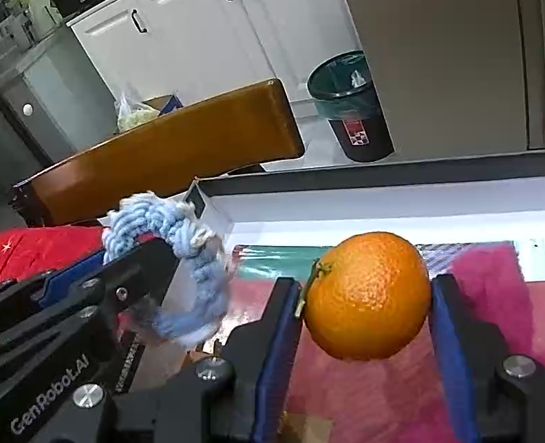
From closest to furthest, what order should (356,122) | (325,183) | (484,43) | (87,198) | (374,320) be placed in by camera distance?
(374,320) < (325,183) < (87,198) < (484,43) < (356,122)

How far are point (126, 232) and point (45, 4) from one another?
2.088 m

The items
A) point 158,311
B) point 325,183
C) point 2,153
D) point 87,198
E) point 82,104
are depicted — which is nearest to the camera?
point 158,311

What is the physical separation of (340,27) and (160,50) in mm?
759

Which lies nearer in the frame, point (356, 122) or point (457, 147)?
point (457, 147)

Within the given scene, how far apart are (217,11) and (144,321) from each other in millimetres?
1462

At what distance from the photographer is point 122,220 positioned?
0.563 feet

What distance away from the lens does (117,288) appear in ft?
0.493

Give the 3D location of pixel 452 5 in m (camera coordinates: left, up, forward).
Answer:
(-0.368, 0.461, 0.757)

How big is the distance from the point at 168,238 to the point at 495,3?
2.845ft

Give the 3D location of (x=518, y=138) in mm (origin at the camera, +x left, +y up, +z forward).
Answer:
(-639, 211, 959)

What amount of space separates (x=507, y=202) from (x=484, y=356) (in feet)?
0.362

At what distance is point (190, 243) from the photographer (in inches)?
6.50

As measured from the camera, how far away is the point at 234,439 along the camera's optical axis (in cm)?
7.2

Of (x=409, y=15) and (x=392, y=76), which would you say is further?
(x=392, y=76)

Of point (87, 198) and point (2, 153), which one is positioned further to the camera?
point (2, 153)

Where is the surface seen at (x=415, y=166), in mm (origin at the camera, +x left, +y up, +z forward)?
(-64, 25, 182)

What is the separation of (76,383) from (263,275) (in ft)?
0.420

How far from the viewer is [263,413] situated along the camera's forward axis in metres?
0.078

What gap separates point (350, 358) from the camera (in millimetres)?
111

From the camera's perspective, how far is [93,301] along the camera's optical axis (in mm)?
141

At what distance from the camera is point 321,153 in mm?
1478

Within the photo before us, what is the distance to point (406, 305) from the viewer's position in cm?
10.5
